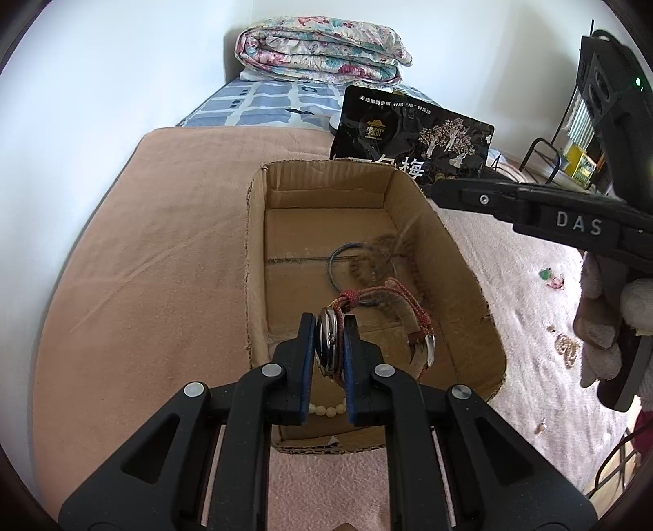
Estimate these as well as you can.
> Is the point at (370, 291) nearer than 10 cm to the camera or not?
nope
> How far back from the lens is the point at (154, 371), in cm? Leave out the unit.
15.6
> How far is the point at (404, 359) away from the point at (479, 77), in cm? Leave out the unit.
195.1
